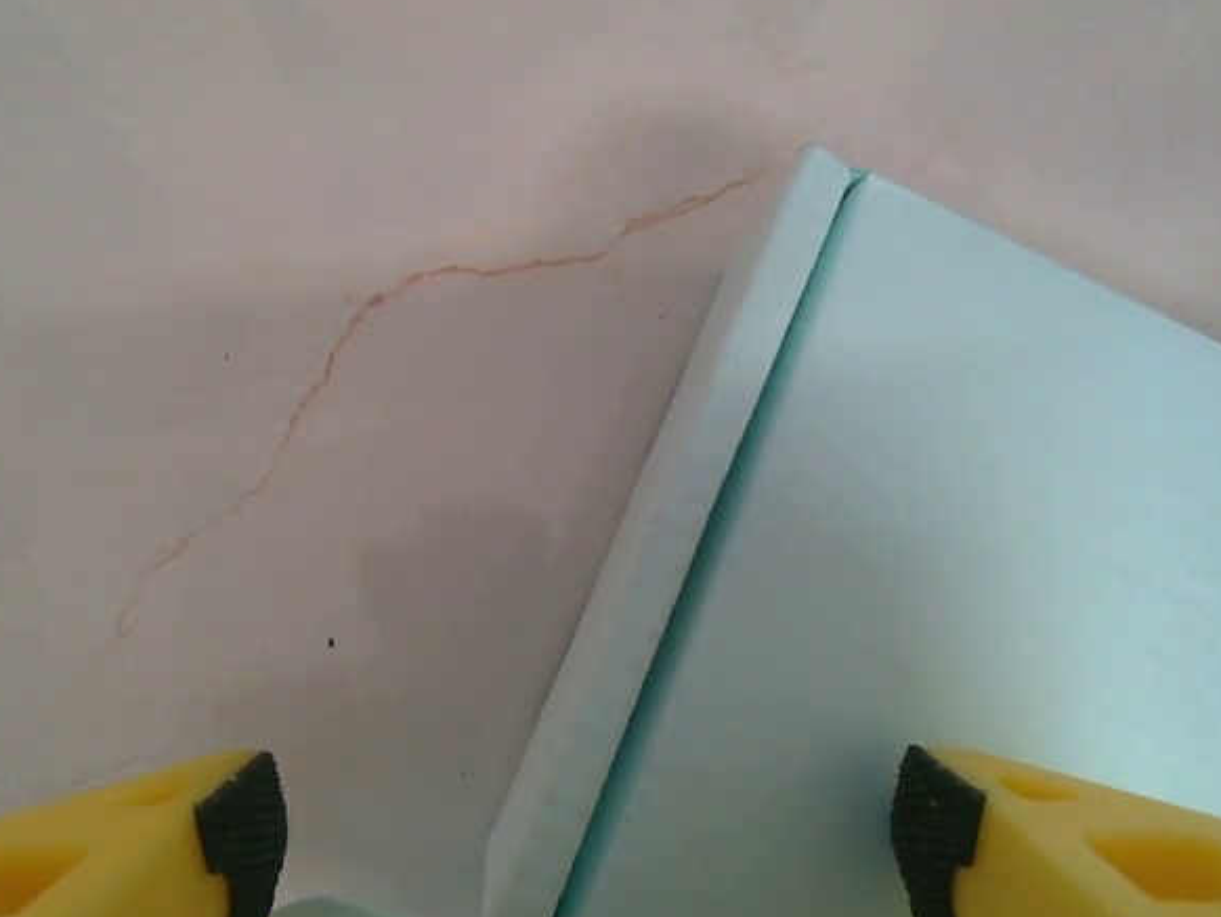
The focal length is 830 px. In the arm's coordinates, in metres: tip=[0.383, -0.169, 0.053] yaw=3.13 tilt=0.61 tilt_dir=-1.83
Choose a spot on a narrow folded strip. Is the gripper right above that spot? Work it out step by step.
Narrow folded strip: at (638, 592)
Going straight down, the gripper lands at: (584, 786)
Error right in the picture ≈ 0.007 m
Error up in the picture ≈ 0.022 m
Picture right, in the arm's axes = (cos(yaw), sin(yaw)) = (cos(3.13), sin(3.13)) = (-1.000, 0.012)
Picture up, in the arm's axes = (-sin(yaw), cos(yaw)) = (-0.012, -1.000)
Move = error right × picture right + error up × picture up = 0.007 × (-1.000, 0.012) + 0.022 × (-0.012, -1.000) = (-0.007, -0.022) m
New position = tip + move = (0.383, -0.169) + (-0.007, -0.022) = (0.376, -0.191) m
Length of the move = √((-0.007)² + (-0.022)²) = 0.023 m
Lined up (within 0.02 m)? 0.023 ≥ 0.02, so no
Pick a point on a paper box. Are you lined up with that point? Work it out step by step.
Paper box: at (995, 571)
Going straight down, the gripper lands at: (584, 786)
Error right in the picture ≈ 0.051 m
Error up in the picture ≈ 0.025 m
Picture right, in the arm's axes = (cos(yaw), sin(yaw)) = (cos(3.13), sin(3.13)) = (-1.000, 0.012)
Picture up, in the arm's axes = (-sin(yaw), cos(yaw)) = (-0.012, -1.000)
Move = error right × picture right + error up × picture up = 0.051 × (-1.000, 0.012) + 0.025 × (-0.012, -1.000) = (-0.051, -0.024) m
New position = tip + move = (0.383, -0.169) + (-0.051, -0.024) = (0.332, -0.193) m
Length of the move = √((-0.051)² + (-0.024)²) = 0.056 m
Lined up (within 0.02 m)? 0.056 ≥ 0.02, so no
